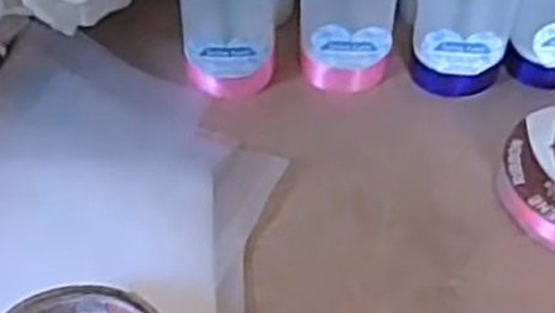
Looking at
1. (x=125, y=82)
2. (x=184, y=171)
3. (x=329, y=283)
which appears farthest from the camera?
(x=125, y=82)

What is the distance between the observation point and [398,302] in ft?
1.408

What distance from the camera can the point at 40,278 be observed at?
0.421 m

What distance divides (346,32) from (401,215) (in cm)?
11.2

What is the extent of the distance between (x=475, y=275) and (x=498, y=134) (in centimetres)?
10.3

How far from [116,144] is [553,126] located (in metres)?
0.241

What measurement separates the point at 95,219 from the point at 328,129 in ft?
0.469

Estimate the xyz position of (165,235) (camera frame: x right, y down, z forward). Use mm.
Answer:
(-56, 40, 445)

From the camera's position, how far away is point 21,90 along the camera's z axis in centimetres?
51.1

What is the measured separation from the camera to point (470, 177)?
48.6 cm

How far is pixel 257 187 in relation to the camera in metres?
0.473

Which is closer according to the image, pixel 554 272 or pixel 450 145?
pixel 554 272

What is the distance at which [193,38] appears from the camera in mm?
504

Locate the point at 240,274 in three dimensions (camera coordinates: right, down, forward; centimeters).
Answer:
(-1.8, 5.8, 43.3)

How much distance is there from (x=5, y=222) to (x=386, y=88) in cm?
23.9

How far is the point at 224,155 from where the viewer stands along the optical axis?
0.489 meters

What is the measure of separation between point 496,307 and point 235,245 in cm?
13.2

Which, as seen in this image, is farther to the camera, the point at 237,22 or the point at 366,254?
the point at 237,22

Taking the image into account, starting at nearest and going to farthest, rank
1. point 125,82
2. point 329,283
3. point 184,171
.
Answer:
point 329,283 < point 184,171 < point 125,82

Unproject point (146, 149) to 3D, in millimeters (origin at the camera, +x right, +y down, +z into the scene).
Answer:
(-72, -4, 488)

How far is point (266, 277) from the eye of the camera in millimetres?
433

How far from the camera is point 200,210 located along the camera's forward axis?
45.8cm

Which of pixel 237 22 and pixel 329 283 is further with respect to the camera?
pixel 237 22
